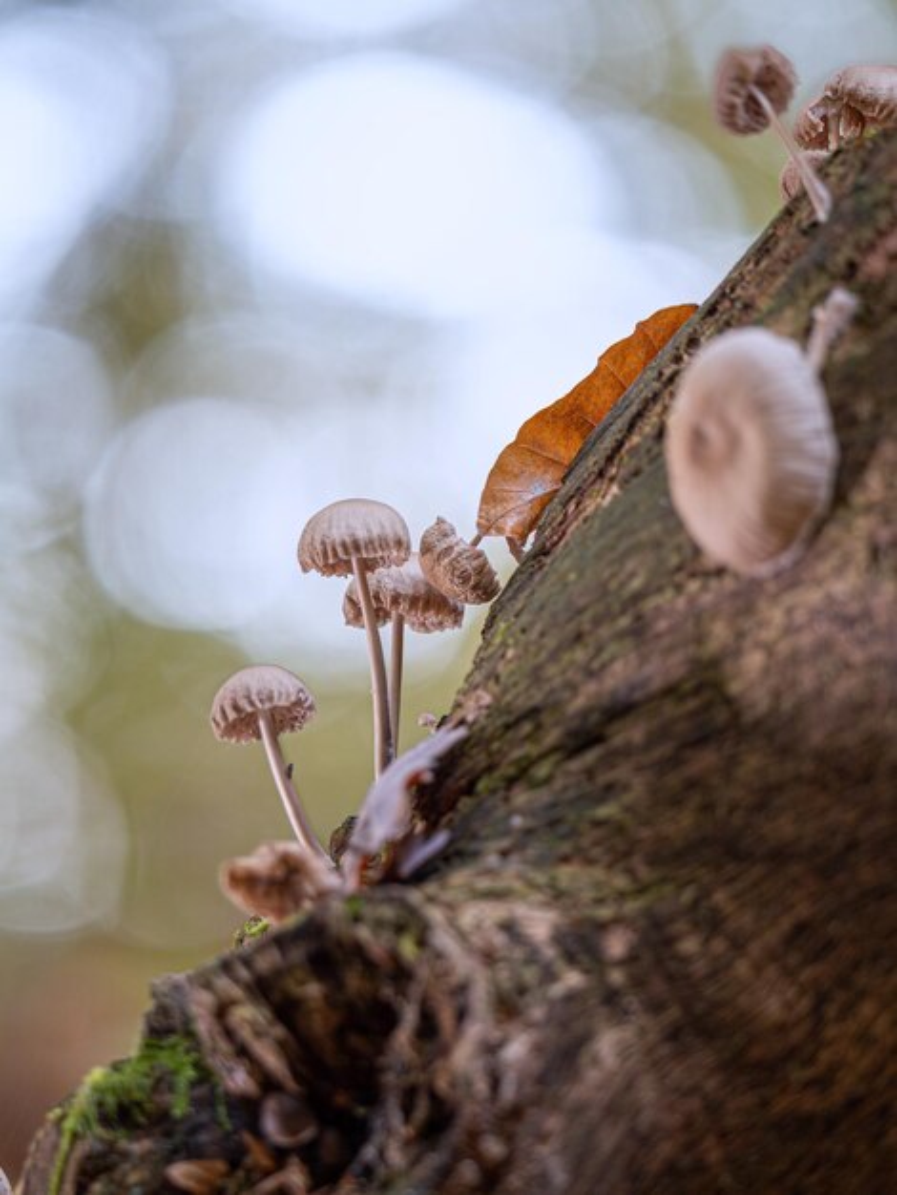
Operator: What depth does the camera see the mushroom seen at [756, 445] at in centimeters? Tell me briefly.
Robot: 15.1 centimetres from the camera.
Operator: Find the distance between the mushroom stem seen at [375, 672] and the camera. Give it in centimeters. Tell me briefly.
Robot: The depth is 23.5 centimetres.
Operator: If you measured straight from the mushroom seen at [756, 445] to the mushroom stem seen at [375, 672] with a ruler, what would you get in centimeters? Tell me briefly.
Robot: The distance is about 9.3 centimetres.
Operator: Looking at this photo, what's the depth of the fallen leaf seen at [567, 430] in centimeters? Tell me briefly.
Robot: 22.9 centimetres from the camera.
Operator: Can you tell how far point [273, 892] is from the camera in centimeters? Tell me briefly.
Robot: Around 16.2 centimetres.
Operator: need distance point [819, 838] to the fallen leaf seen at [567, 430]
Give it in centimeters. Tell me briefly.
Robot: I'd say 9.1 centimetres.
